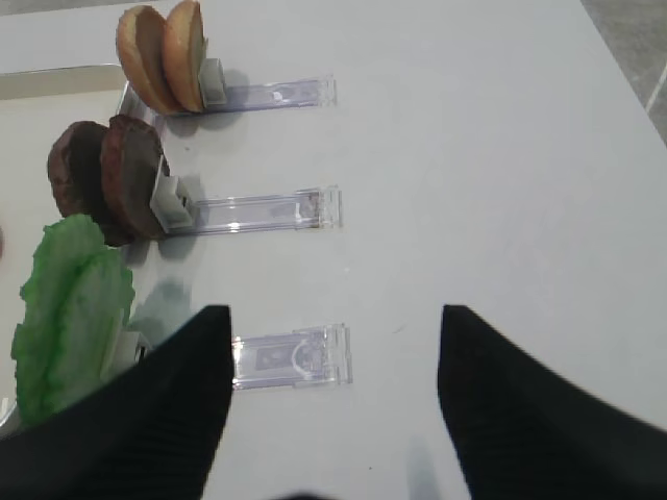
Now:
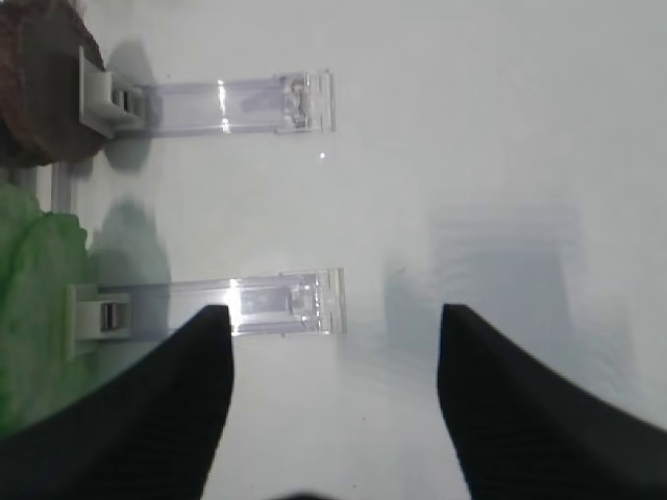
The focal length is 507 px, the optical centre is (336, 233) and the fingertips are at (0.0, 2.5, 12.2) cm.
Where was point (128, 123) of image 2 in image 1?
[182, 221]
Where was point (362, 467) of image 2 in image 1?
out of view
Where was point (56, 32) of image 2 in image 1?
[146, 146]
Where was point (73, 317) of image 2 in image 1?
[115, 342]
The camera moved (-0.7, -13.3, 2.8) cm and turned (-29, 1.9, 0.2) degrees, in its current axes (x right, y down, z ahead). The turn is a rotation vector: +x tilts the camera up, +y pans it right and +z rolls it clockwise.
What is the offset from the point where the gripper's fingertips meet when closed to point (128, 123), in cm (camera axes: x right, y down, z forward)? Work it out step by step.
Same point in image 1: (182, 221)
Lens distortion: small
Corrected for the turn = (182, 221) rotated by (29, -1.9, -0.2) degrees = (136, -65)
Disparity in y = -65 - 123 = -188 px
Pixels from centre = -65 - 233 = -298 px
Depth = (focal length · move down - pixels from centre · move ahead) / disparity = (507 · (-13.3) - (-298) · 2.8) / (-188) = (-6743.1 - (-834.4)) / (-188) = -5908.7 / (-188) = 31.4 cm
Right of the camera ≈ -12.7 cm
Down from the camera ≈ -6.8 cm
From the fingertips = (right, down, depth) - fingertips = (-12.7, -6.8, 31.4) - (0.0, 2.5, 12.2) = (-12.7, -9.3, 19.2) cm
Between the fingers? no
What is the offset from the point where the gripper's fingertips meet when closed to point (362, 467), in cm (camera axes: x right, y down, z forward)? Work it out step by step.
Same point in image 1: out of view, so can't triangulate
Depth by eye ≈ 29.3 cm
Right of the camera = (x - centre x) · depth / focal length = (362 - 336) · 29.3 / 507 = 1.5 cm
Down from the camera = (y - centre y) · depth / focal length = (467 - 233) · 29.3 / 507 = 13.5 cm
From the fingertips = (right, down, depth) - fingertips = (1.5, 13.5, 29.3) - (0.0, 2.5, 12.2) = (1.5, 11.0, 17.1) cm
Between the fingers? no
